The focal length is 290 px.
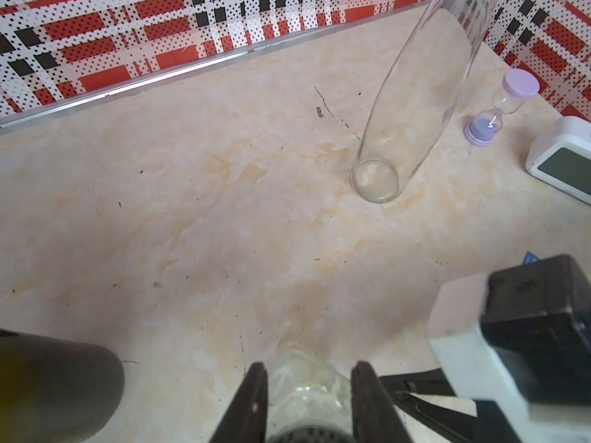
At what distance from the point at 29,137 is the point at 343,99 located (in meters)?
0.443

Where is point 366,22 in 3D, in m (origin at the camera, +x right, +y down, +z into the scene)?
(0.137, -0.358, 0.549)

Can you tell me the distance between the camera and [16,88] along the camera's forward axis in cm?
43.2

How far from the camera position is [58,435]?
0.220 meters

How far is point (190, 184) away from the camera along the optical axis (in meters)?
0.389

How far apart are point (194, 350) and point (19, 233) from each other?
24.3 centimetres

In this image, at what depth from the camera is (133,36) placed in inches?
17.69

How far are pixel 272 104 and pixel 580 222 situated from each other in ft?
1.540

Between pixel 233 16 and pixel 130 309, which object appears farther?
pixel 233 16

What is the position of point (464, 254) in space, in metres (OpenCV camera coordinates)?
(0.217, 0.039, 0.369)

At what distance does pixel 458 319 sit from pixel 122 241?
36.2 cm

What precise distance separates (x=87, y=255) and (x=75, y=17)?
0.300 m

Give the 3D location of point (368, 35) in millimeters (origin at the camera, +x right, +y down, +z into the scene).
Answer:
(137, -325, 533)

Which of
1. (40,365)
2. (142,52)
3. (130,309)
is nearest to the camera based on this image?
(40,365)

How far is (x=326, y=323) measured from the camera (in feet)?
1.077

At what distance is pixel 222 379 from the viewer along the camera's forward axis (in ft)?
0.991

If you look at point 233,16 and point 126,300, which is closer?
point 126,300

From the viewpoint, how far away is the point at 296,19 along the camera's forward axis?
1.797 feet

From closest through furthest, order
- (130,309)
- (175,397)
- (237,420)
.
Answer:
(237,420) < (175,397) < (130,309)

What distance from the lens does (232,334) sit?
319 mm

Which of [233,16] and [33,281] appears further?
[233,16]

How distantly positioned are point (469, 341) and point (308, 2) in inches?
23.76

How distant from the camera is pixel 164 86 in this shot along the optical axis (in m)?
0.457
